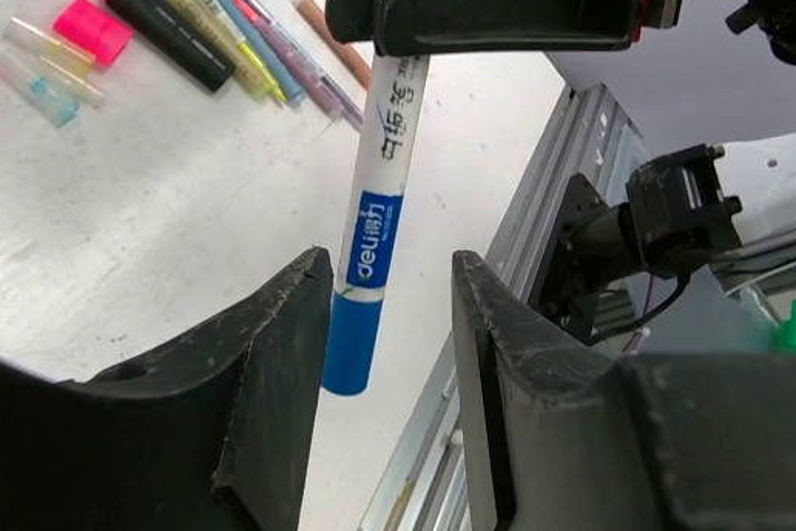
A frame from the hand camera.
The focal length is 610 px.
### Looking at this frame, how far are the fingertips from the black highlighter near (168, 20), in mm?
~254 mm

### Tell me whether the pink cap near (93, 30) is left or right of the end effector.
Left

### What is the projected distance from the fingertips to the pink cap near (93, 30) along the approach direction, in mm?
~174 mm

